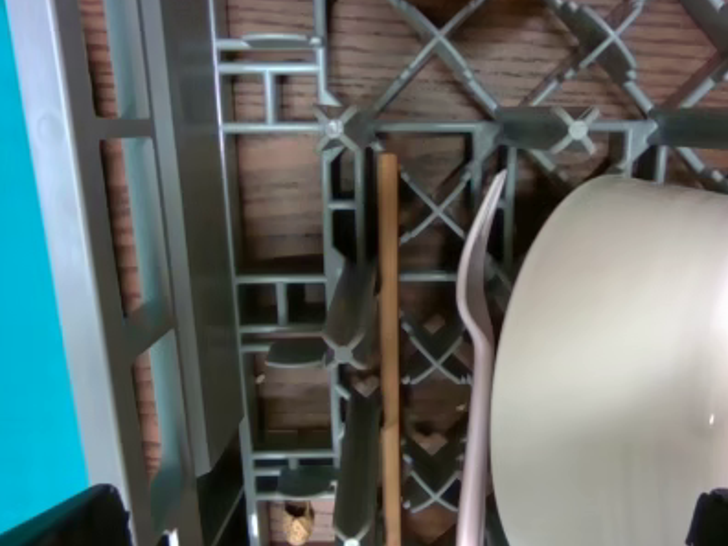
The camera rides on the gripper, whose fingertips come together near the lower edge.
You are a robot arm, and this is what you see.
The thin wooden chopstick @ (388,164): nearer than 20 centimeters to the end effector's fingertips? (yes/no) yes
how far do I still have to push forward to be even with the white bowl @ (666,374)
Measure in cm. 3.0
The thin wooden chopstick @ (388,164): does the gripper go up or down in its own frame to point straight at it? up
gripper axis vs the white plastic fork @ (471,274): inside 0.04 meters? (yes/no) yes
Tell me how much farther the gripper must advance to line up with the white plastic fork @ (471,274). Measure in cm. 11.1
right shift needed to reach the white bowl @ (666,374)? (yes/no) yes
